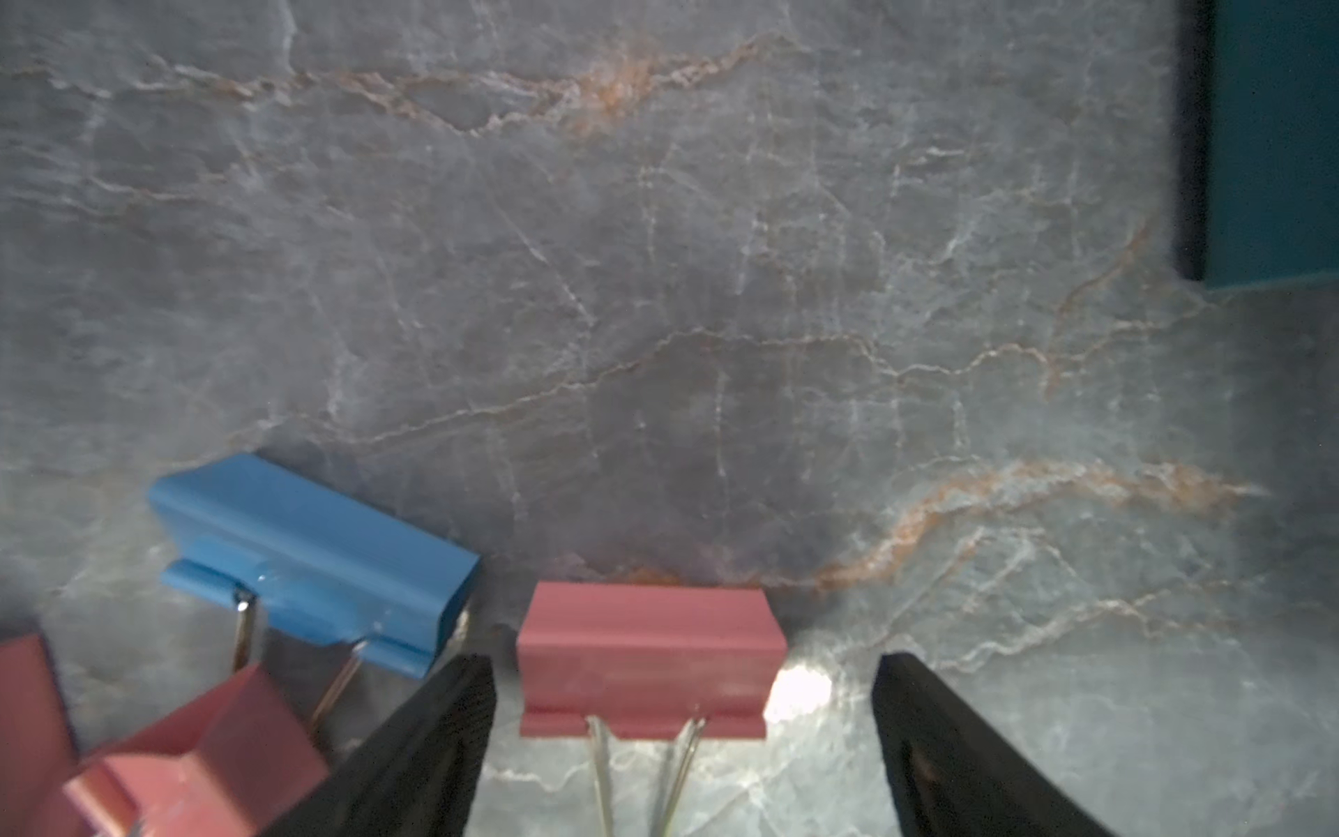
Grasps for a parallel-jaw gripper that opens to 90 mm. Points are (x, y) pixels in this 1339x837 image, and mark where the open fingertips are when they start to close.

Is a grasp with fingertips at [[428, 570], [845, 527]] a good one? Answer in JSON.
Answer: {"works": false, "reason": "slips"}

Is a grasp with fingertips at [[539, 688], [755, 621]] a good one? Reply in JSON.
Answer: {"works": false, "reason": "too_narrow"}

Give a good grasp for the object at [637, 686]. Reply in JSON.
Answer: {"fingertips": [[640, 765], [658, 538]]}

